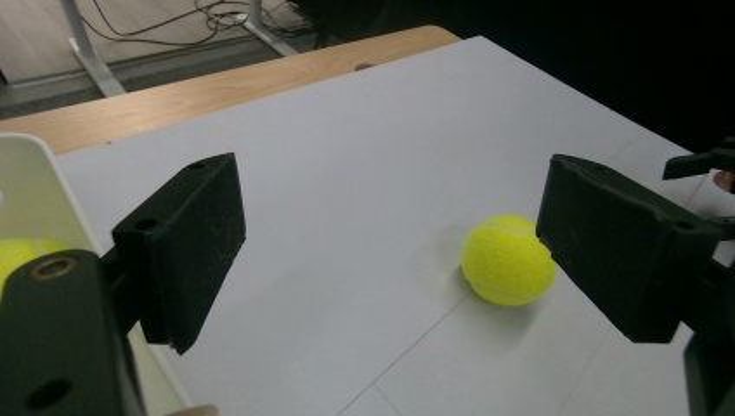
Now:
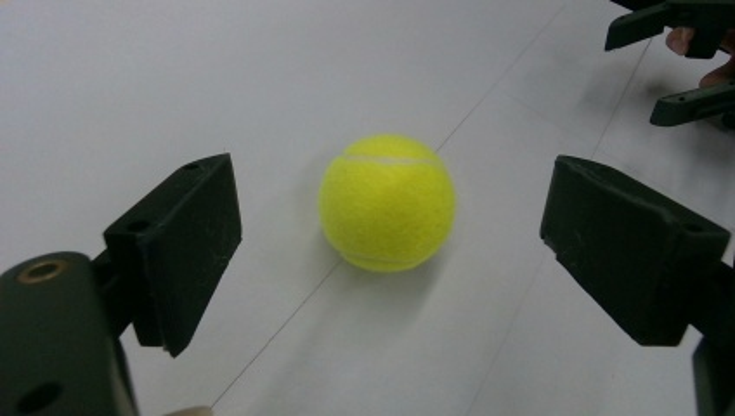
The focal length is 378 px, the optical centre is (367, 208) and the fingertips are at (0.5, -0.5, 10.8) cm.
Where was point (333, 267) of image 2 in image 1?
[464, 297]
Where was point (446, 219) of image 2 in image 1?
[552, 273]
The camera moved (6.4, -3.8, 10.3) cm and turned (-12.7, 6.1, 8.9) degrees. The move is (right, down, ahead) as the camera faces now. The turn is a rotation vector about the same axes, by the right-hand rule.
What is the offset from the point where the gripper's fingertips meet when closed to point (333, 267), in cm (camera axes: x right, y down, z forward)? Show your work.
Same point in image 1: (464, 297)
Lens distortion: small
Corrected for the turn = (464, 297) rotated by (12.7, -6.1, -8.9) degrees = (426, 199)
Parallax in x = 426 - 333 = 93 px
Pixels from centre = 426 - 367 = 59 px
Depth = (focal length * move right - pixels from centre * move ahead) / parallax = (378 * 6.4 - 59 * 10.3) / 93 = (2419.2 - 607.7) / 93 = 1811.5 / 93 = 19.5 cm
Right of the camera = (x - centre x) * depth / focal length = (333 - 367) * 19.5 / 378 = -1.8 cm
Down from the camera = (y - centre y) * depth / focal length = (267 - 208) * 19.5 / 378 = 3.0 cm
From the fingertips = (right, down, depth) - fingertips = (-1.8, 3.0, 19.5) - (0.5, -0.5, 10.8) = (-2.3, 3.5, 8.7) cm
Between the fingers? no
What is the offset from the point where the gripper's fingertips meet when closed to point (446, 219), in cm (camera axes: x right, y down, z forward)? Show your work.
Same point in image 1: (552, 273)
Lens distortion: small
Corrected for the turn = (552, 273) rotated by (12.7, -6.1, -8.9) degrees = (505, 163)
Parallax in x = 505 - 446 = 59 px
Pixels from centre = 505 - 367 = 138 px
Depth = (focal length * move right - pixels from centre * move ahead) / parallax = (378 * 6.4 - 138 * 10.3) / 59 = (2419.2 - 1421.4) / 59 = 997.8 / 59 = 16.9 cm
Right of the camera = (x - centre x) * depth / focal length = (446 - 367) * 16.9 / 378 = 3.5 cm
Down from the camera = (y - centre y) * depth / focal length = (219 - 208) * 16.9 / 378 = 0.5 cm
From the fingertips = (right, down, depth) - fingertips = (3.5, 0.5, 16.9) - (0.5, -0.5, 10.8) = (3.0, 1.0, 6.1) cm
Between the fingers? no
